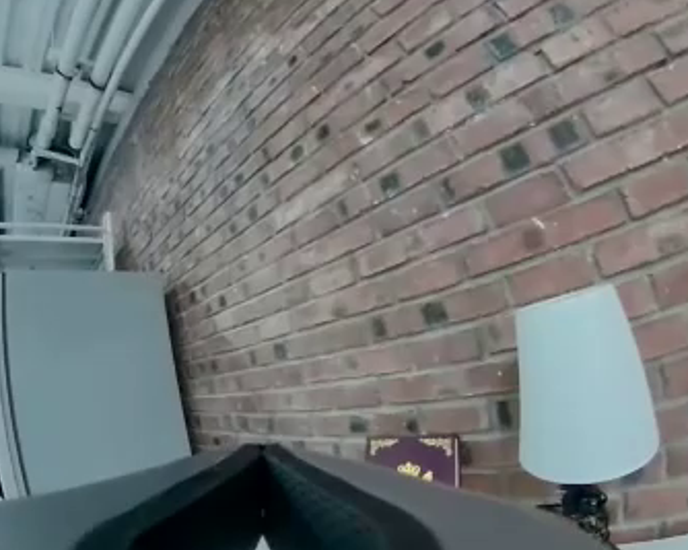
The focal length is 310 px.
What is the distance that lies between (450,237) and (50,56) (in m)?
1.73

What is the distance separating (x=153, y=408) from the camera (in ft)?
2.47

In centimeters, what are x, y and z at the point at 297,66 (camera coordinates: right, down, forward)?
(-8.8, -50.1, 67.5)

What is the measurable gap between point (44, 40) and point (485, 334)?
7.273 feet

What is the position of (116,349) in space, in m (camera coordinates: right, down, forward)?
(-0.644, 0.213, 0.718)

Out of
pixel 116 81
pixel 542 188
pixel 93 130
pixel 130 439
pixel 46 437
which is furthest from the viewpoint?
pixel 93 130

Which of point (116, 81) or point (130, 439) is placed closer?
point (130, 439)

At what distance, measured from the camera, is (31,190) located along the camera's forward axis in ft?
4.77

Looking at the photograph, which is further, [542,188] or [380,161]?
[380,161]

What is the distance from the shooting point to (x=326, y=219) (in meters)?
0.63

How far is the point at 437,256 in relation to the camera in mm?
513

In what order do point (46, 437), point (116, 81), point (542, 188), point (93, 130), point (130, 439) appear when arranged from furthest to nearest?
point (93, 130), point (116, 81), point (130, 439), point (46, 437), point (542, 188)

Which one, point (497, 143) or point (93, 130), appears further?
point (93, 130)

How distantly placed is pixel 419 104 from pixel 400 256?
26.8 cm

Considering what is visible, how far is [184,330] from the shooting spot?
953 millimetres

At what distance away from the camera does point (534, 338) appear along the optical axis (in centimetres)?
32.1

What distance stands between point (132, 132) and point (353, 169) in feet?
4.67

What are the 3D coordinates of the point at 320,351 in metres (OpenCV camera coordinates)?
(-0.046, 0.157, 0.634)

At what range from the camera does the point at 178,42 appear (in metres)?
1.06

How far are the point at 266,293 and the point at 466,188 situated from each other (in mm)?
480

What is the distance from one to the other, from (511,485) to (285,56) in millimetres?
995

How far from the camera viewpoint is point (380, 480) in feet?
0.26

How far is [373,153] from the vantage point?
574 millimetres
